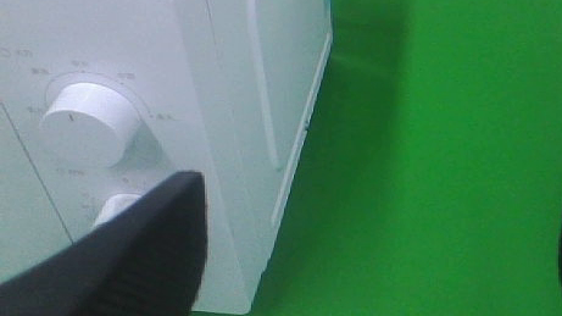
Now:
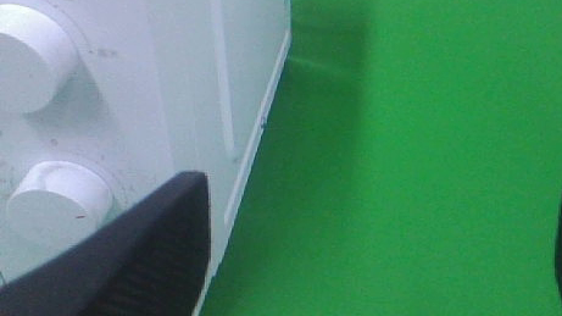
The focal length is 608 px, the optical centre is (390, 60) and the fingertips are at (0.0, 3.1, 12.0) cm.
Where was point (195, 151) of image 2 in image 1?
[242, 178]
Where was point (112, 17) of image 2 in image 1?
[167, 91]
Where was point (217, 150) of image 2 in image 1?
[262, 165]
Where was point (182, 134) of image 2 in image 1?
[229, 171]
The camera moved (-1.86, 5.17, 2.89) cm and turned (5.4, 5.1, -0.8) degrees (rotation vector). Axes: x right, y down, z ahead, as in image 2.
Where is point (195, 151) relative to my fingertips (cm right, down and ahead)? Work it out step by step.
Same point in image 1: (242, 178)
Lens distortion: small
Corrected for the turn = (242, 178) rotated by (-5.4, -5.1, 0.8) degrees = (177, 240)
Parallax in y = 240 - 151 = 89 px
Pixels from centre = 240 - 60 = 180 px
Depth = (focal length · move down - pixels from centre · move ahead) / parallax = (608 · 5.17 - 180 · 2.89) / 89 = (3143.36 - 520.2) / 89 = 2623.16 / 89 = 29.5 cm
Right of the camera = (x - centre x) · depth / focal length = (195 - 390) · 29.5 / 608 = -9.5 cm
Down from the camera = (y - centre y) · depth / focal length = (151 - 60) · 29.5 / 608 = 4.4 cm
From the fingertips = (right, down, depth) - fingertips = (-9.5, 4.4, 29.5) - (0.0, 3.1, 12.0) = (-9.5, 1.3, 17.5) cm
Between the fingers? no
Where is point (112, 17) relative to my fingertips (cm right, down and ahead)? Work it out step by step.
Same point in image 1: (167, 91)
Lens distortion: small
Corrected for the turn = (167, 91) rotated by (-5.4, -5.1, 0.8) degrees = (100, 148)
Parallax in y = 148 - 17 = 131 px
Pixels from centre = 148 - 60 = 88 px
Depth = (focal length · move down - pixels from centre · move ahead) / parallax = (608 · 5.17 - 88 · 2.89) / 131 = (3143.36 - 254.32) / 131 = 2889.04 / 131 = 22.1 cm
Right of the camera = (x - centre x) · depth / focal length = (112 - 390) · 22.1 / 608 = -10.1 cm
Down from the camera = (y - centre y) · depth / focal length = (17 - 60) · 22.1 / 608 = -1.6 cm
From the fingertips = (right, down, depth) - fingertips = (-10.1, -1.6, 22.1) - (0.0, 3.1, 12.0) = (-10.1, -4.7, 10.1) cm
Between the fingers? no
